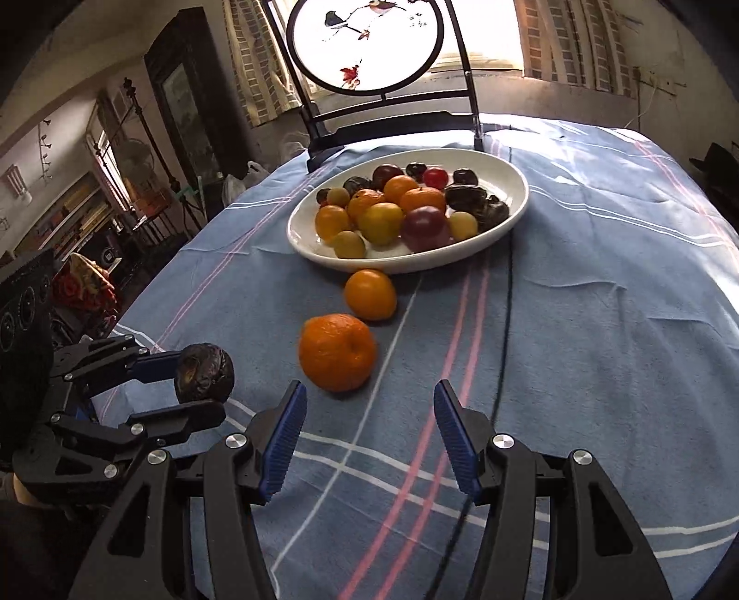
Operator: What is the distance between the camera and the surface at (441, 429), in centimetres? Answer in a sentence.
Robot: The surface at (441, 429) has a depth from the camera of 10.8 centimetres.
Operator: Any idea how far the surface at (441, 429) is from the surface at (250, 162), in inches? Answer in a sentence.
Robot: The actual distance between the surface at (441, 429) and the surface at (250, 162) is close to 56.8 inches.
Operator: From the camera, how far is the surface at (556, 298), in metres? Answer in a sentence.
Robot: The camera sees the surface at (556, 298) at a depth of 0.168 metres.
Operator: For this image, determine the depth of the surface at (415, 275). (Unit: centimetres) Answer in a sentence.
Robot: The range from the camera to the surface at (415, 275) is 22.9 centimetres.
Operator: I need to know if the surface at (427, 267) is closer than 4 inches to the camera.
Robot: nope
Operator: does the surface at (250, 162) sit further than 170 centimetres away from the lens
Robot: nope
